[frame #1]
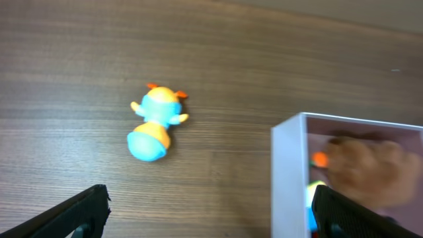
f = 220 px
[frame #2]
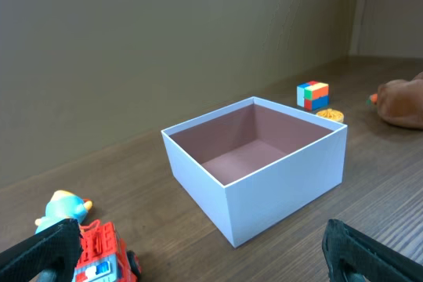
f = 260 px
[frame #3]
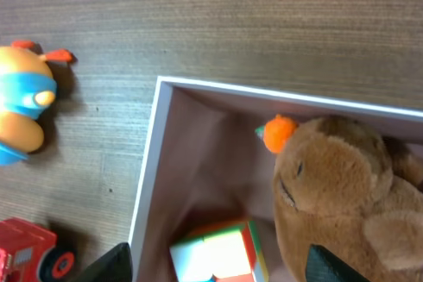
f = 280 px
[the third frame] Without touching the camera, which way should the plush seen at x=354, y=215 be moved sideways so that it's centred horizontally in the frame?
Left.
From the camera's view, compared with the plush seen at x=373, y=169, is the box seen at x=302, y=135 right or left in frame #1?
Left.
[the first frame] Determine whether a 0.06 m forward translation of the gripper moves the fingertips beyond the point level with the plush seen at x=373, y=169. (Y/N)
N.
